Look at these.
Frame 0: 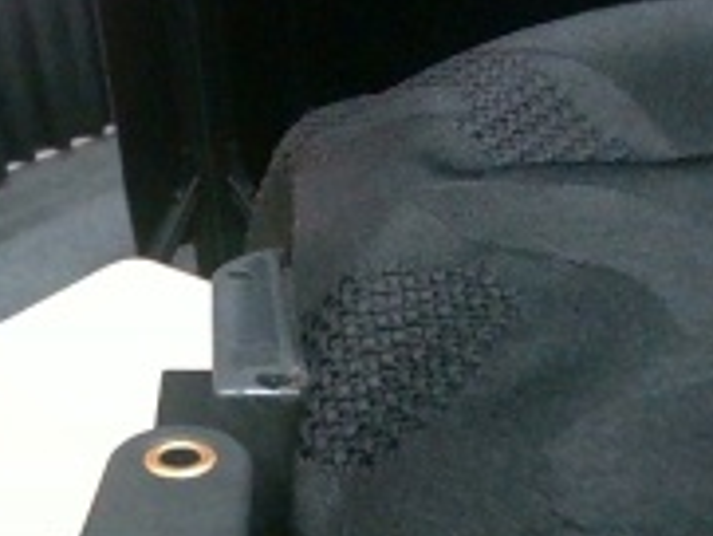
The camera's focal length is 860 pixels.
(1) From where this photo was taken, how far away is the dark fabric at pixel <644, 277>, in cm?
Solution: 7.7 centimeters
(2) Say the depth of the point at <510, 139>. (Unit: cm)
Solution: 8.4 centimeters
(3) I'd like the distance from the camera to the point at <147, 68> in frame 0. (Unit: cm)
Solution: 153.2 centimeters
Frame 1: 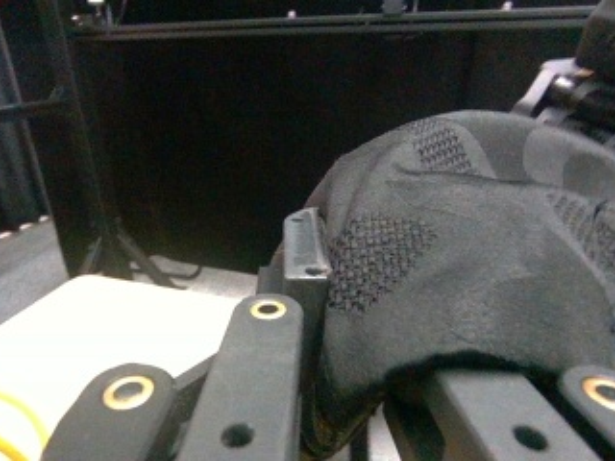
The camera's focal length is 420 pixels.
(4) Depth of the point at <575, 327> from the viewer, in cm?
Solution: 6.5 centimeters
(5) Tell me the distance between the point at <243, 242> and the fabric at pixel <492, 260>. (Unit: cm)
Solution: 141.9 centimeters
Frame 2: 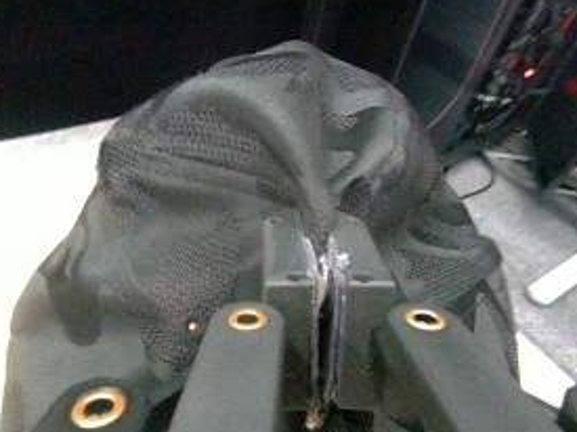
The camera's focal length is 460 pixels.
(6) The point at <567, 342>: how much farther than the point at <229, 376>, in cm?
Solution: 124.0 centimeters
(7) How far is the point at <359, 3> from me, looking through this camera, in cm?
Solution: 144.5 centimeters
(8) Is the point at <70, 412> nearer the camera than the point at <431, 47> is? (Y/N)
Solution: Y
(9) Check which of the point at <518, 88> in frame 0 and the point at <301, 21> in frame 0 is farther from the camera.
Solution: The point at <301, 21> in frame 0
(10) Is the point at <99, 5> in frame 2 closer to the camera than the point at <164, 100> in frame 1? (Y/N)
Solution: Y
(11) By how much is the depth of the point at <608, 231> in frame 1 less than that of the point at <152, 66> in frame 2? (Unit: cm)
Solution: 114.1 centimeters
